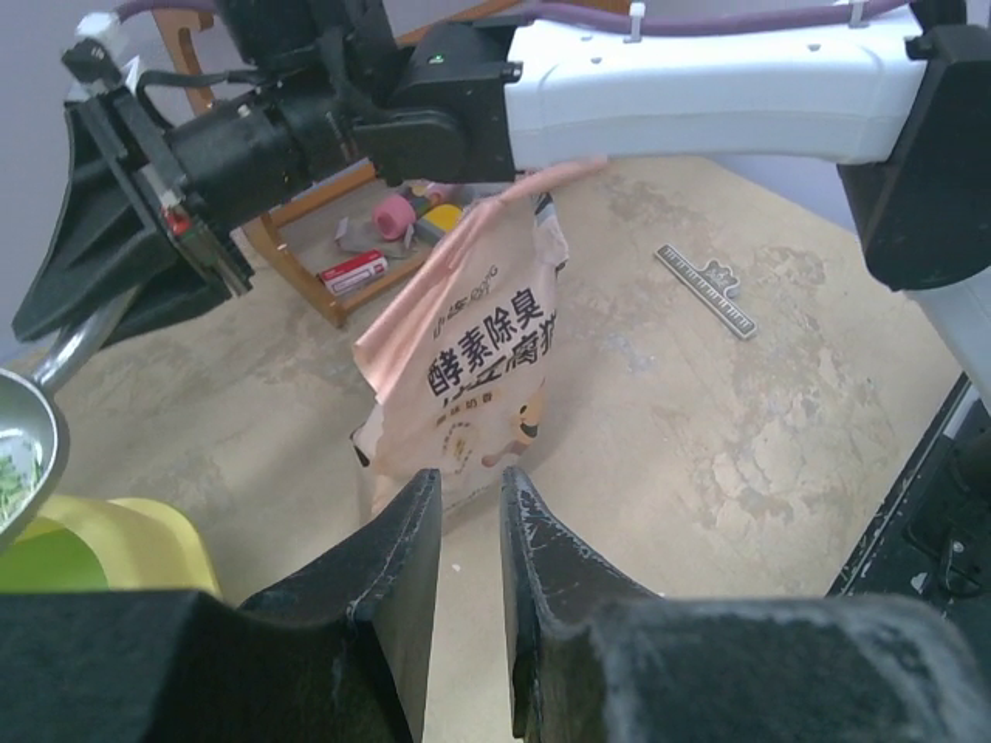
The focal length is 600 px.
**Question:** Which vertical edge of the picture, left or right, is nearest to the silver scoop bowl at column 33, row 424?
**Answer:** left

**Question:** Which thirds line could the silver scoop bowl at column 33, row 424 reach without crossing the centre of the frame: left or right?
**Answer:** left

